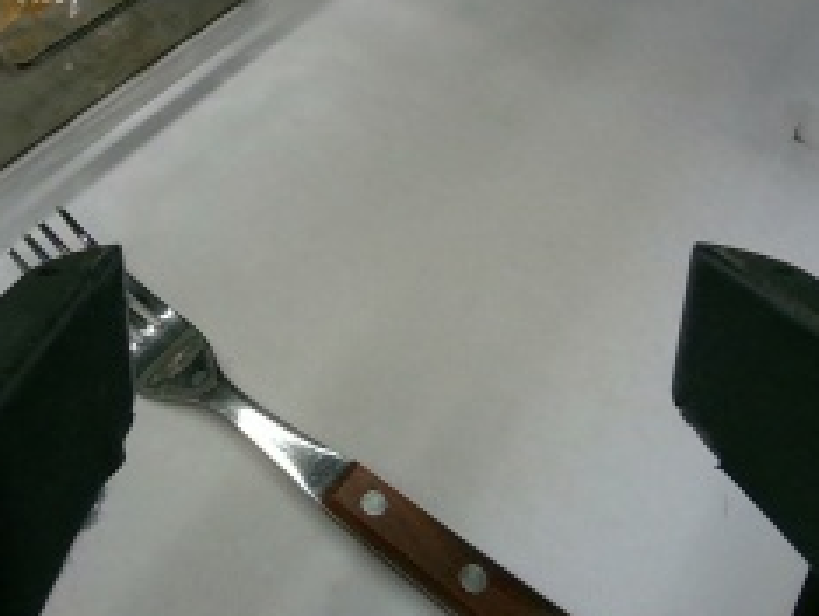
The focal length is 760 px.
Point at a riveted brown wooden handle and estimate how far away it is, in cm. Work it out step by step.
Position in the image: (484, 593)
Endpoints: (447, 607), (484, 556)
Apparent size = √((484 − 447)² + (607 − 556)²) = 63 px
Real size ≈ 1.3 cm
Depth = focal length × real size / apparent size = 760 × 1.3 / 63 = 15.7 cm
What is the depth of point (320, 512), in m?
0.181
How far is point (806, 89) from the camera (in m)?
0.287
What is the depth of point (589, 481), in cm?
18.9
